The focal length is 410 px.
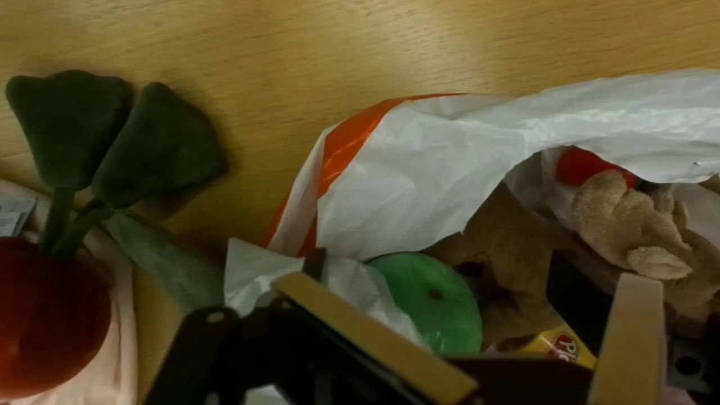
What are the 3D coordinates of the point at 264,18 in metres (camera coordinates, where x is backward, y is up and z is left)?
(-0.263, 0.119, 0.062)

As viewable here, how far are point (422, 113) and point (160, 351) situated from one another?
24.0cm

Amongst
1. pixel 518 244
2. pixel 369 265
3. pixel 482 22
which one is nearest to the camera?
pixel 369 265

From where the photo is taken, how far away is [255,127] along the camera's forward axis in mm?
271

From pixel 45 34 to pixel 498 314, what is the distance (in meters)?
0.326

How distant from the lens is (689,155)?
18.9 cm

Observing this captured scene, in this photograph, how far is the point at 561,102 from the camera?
18.2cm

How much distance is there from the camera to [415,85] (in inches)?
10.75

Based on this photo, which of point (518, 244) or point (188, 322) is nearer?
point (188, 322)

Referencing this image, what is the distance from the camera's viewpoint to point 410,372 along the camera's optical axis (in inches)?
3.11

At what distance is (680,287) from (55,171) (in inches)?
13.54

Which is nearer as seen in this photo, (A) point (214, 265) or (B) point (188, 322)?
(B) point (188, 322)

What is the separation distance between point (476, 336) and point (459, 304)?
1.9 cm

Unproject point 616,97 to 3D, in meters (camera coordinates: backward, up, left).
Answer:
(-0.175, 0.046, -0.108)

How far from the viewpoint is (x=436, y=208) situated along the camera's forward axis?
20.8 centimetres

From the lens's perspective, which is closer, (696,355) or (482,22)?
(696,355)

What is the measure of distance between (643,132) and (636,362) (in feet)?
0.411

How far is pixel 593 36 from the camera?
27.4 cm

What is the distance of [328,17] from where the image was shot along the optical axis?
26.5cm

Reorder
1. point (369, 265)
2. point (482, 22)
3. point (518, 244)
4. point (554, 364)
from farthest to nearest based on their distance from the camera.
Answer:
point (482, 22)
point (518, 244)
point (369, 265)
point (554, 364)

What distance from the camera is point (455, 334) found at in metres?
0.198

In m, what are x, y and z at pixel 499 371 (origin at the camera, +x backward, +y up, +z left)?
(-0.089, -0.036, -0.030)

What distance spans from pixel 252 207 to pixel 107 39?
138mm
